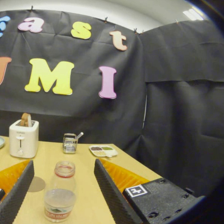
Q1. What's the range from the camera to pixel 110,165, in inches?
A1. 5.2 in

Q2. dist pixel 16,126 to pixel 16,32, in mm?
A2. 952 mm

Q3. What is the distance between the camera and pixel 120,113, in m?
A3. 1.082 m

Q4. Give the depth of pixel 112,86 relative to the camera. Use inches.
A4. 40.1 in

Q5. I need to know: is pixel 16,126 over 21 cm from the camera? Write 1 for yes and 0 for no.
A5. 1

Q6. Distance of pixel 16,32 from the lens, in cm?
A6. 61.1 cm

